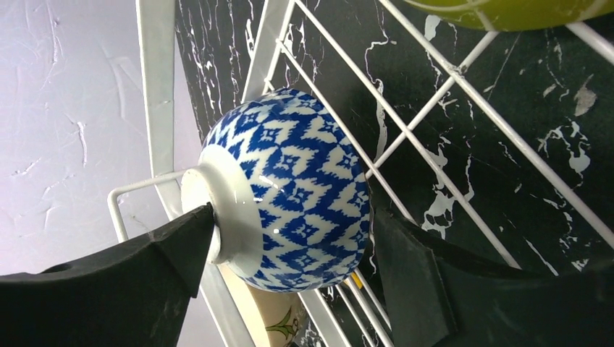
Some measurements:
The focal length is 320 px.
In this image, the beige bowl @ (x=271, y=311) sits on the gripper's left.
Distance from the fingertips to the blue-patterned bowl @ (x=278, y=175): 3.1 cm.
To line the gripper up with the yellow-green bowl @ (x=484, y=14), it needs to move 5.2 cm right.
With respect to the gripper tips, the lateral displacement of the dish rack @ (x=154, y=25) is 5.4 cm left.
